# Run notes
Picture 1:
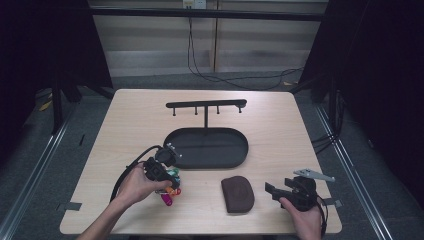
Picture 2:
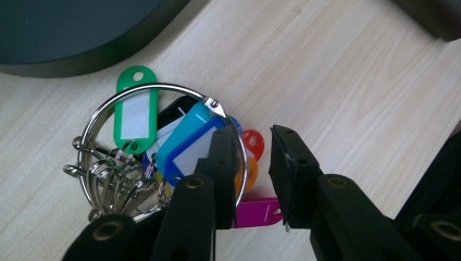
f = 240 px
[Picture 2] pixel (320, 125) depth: 156 millimetres
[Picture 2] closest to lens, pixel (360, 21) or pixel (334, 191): pixel (334, 191)
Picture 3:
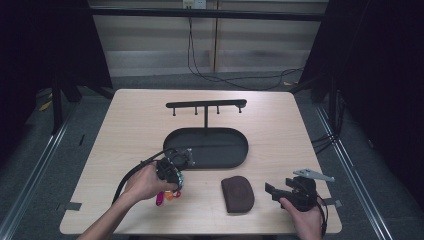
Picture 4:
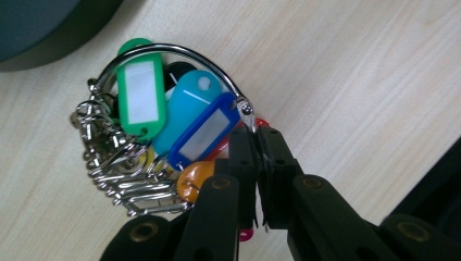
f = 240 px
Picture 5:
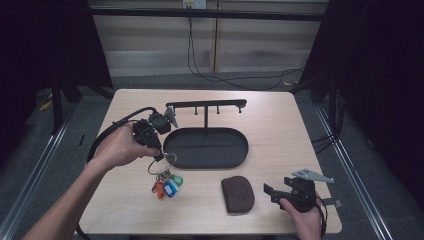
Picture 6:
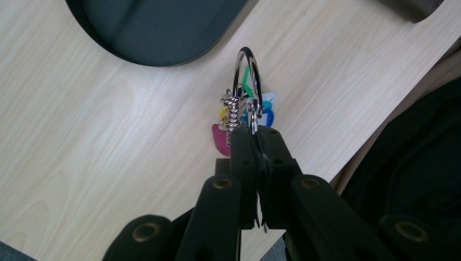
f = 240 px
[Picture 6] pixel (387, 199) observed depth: 323 millimetres
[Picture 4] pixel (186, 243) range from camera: 49 millimetres
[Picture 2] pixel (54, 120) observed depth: 121 millimetres
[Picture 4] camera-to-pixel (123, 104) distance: 97 millimetres
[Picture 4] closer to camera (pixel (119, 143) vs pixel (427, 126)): pixel (119, 143)
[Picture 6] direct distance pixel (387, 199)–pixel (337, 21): 246 millimetres
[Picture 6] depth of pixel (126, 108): 249 millimetres
